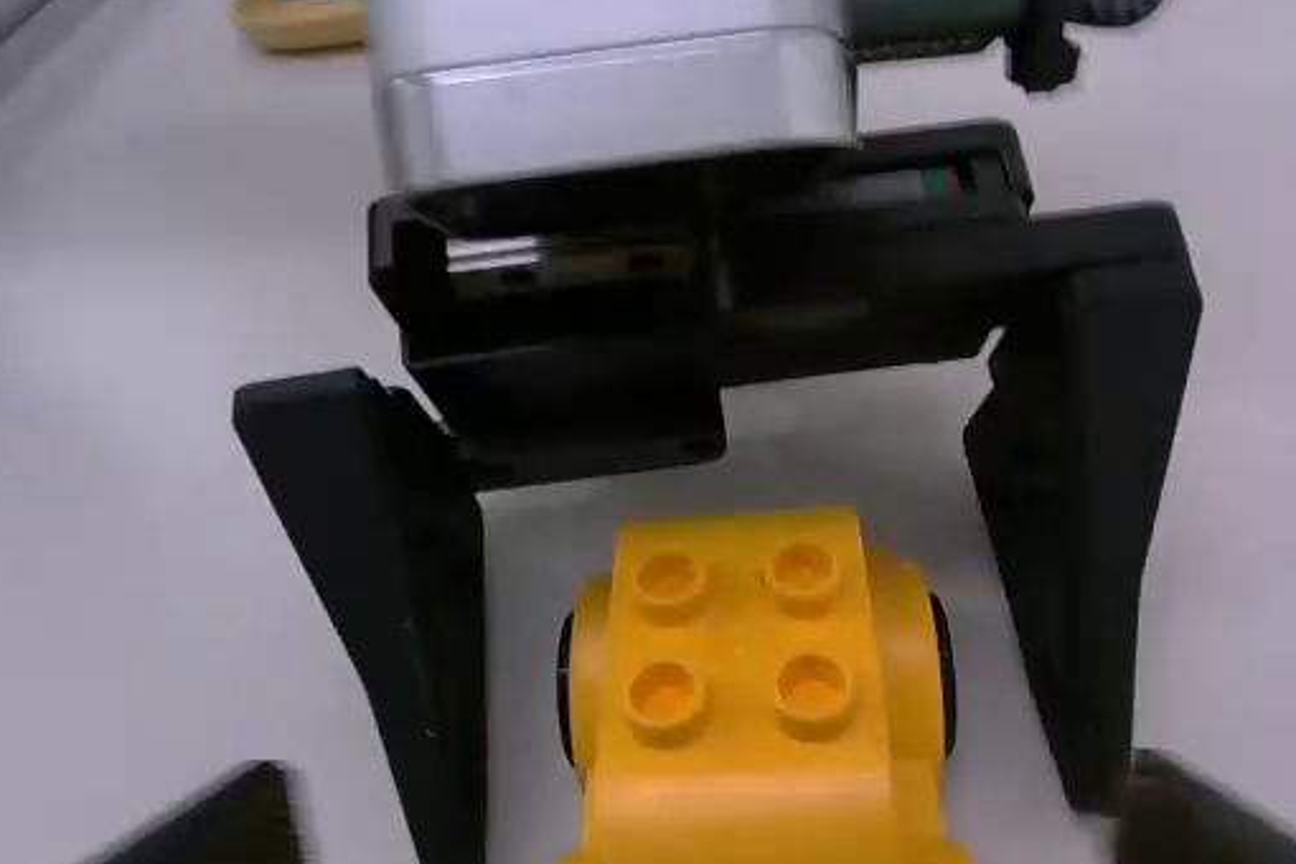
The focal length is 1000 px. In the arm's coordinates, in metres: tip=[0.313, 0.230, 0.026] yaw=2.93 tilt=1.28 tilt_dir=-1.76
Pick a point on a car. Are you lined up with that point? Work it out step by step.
Car: at (750, 768)
Spot straight below the gripper: (709, 846)
Gap right in the image ≈ 0.004 m
Gap up in the image ≈ 0.008 m
Image right, in the arm's axes = (cos(yaw), sin(yaw)) = (cos(2.93), sin(2.93)) = (-0.978, 0.210)
Image up, in the arm's axes = (-sin(yaw), cos(yaw)) = (-0.210, -0.978)
Move = gap right × image right + gap up × image up = 0.004 × (-0.978, 0.210) + 0.008 × (-0.210, -0.978) = (-0.006, -0.007) m
Target = tip + move = (0.313, 0.230) + (-0.006, -0.007) = (0.307, 0.223) m
Distance to move = √((-0.006)² + (-0.007)²) = 0.009 m
Lined up (within 0.02 m)? 0.009 < 0.02, so yes
